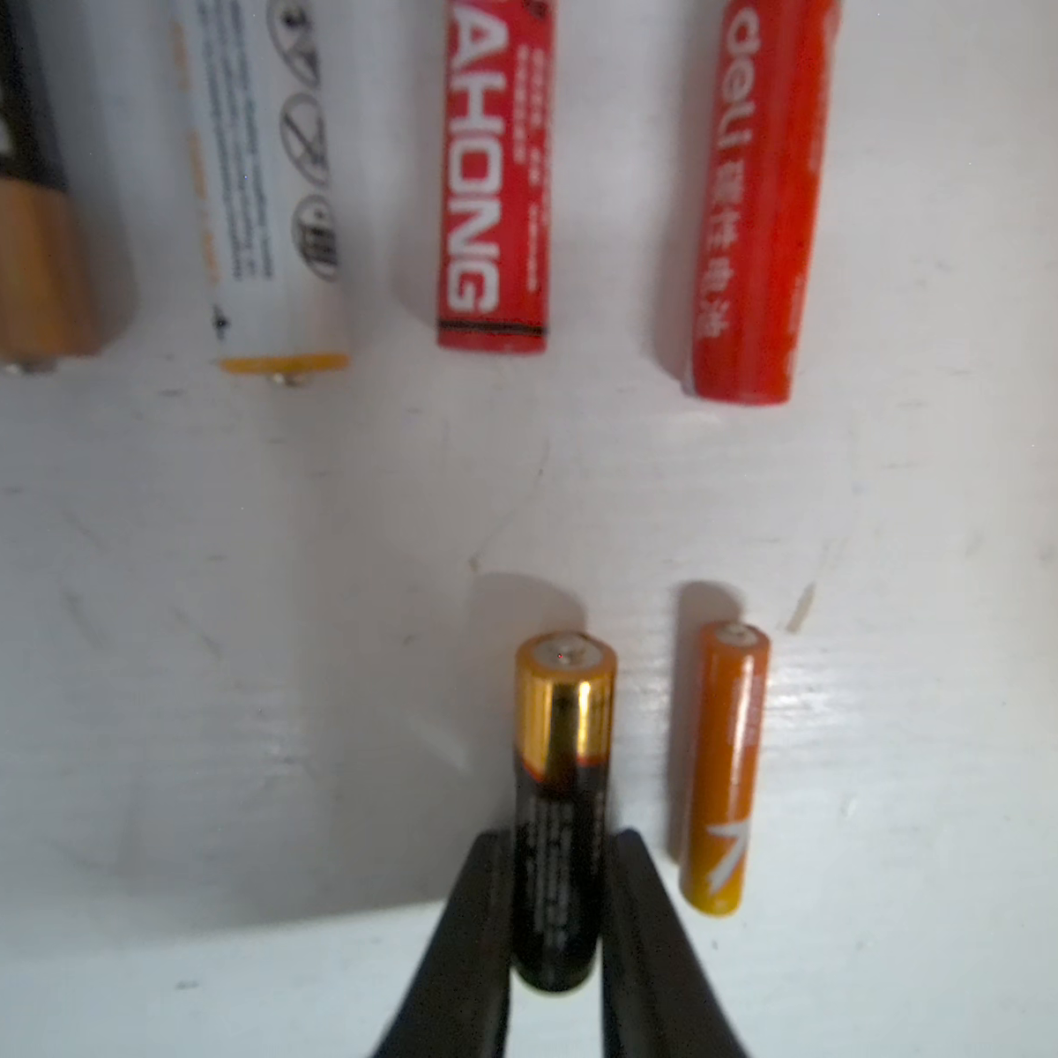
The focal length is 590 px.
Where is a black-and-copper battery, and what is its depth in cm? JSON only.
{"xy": [566, 666], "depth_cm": 7.8}
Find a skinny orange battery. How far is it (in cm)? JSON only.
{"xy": [731, 644], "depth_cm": 8.4}
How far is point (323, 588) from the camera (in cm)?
8.2
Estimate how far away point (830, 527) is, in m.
0.089
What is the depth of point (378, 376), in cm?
7.6
